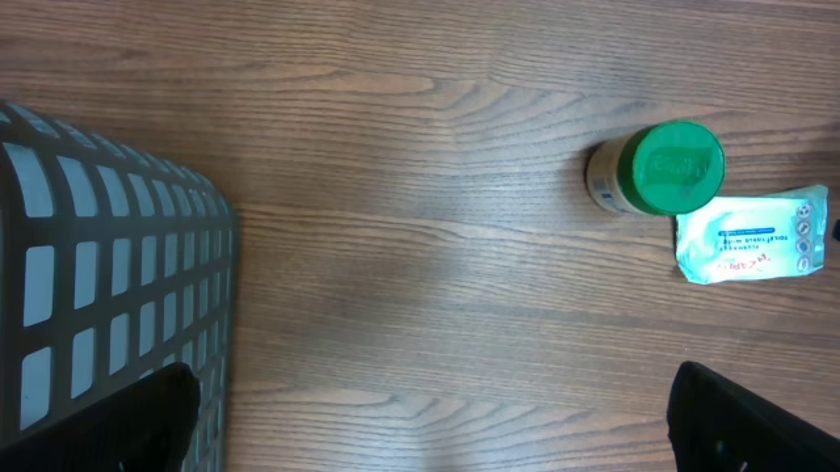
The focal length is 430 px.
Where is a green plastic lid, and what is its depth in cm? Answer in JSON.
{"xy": [672, 163], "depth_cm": 29.3}
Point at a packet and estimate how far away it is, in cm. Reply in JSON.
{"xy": [751, 237], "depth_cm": 37.2}
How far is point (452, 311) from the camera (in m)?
0.39
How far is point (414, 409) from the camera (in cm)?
39.4
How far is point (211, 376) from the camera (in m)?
0.32
